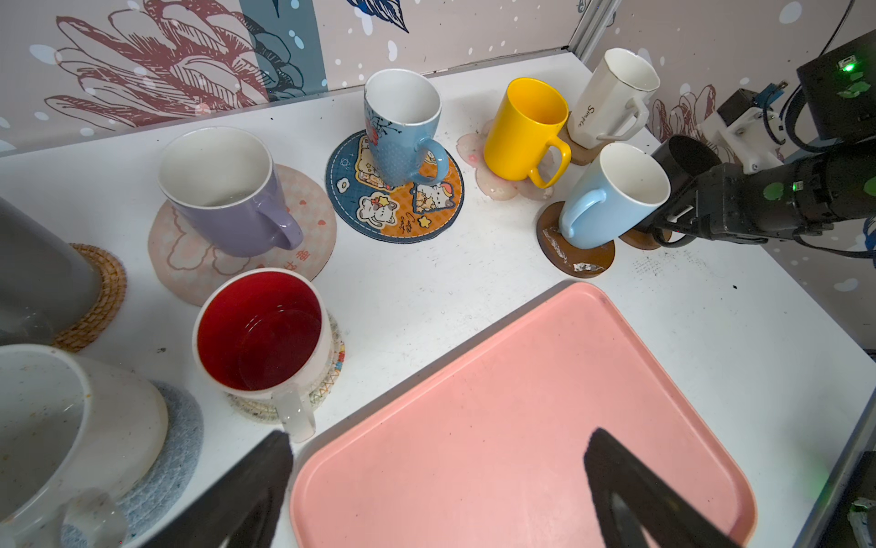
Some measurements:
To bring the tool in line with the tan cloud coaster at x=193, y=267, nudge it left.
The off-center distance of the straw coaster at x=77, y=335 from the gripper centerline is 30.2 centimetres to the left.
Counting only the direction the gripper points, the tan cloud coaster at x=193, y=267 is ahead of the jaw tips by 20.9 centimetres.
